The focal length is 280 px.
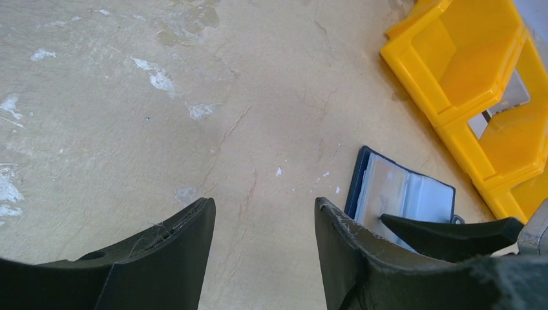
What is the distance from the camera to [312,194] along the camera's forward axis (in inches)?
10.77

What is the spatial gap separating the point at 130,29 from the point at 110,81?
4.4cm

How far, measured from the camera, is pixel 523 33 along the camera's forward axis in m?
0.350

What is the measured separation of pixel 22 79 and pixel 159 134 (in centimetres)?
8.7

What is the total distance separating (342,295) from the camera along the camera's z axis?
0.288 feet

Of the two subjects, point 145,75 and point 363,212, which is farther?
point 363,212

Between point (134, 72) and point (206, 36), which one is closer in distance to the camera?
point (134, 72)

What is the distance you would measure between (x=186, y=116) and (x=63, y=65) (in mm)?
86

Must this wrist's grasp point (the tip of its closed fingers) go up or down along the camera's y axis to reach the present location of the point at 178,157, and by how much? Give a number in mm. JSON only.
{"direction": "up", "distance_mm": 25}

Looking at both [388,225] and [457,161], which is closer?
[388,225]

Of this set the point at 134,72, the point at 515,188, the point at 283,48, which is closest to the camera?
the point at 134,72

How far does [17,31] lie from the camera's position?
0.581ft

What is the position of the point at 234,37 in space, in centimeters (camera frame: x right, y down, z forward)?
(-3.9, -10.8, 24.8)

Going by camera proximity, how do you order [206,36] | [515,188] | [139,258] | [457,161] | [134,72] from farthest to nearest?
[515,188]
[457,161]
[206,36]
[134,72]
[139,258]

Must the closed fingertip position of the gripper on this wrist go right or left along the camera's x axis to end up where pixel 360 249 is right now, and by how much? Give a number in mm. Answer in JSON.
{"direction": "right", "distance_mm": 31}

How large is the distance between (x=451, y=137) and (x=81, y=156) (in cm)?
37.7

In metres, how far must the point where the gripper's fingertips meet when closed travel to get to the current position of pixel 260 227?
0.103

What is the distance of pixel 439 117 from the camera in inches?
12.78

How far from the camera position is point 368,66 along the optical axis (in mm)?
325

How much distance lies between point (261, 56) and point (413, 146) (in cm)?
22.4

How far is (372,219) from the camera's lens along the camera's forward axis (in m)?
0.296

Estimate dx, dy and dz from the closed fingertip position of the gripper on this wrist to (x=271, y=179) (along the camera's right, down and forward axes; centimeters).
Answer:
(0.1, -0.5, 10.5)

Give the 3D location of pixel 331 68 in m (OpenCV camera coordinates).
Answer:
(0.057, -0.095, 0.298)

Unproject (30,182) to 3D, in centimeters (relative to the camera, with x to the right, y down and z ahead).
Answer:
(-15.7, 1.6, 17.4)

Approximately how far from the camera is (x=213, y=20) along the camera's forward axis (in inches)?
9.46

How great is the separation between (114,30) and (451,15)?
419 mm

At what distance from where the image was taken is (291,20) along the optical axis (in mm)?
279
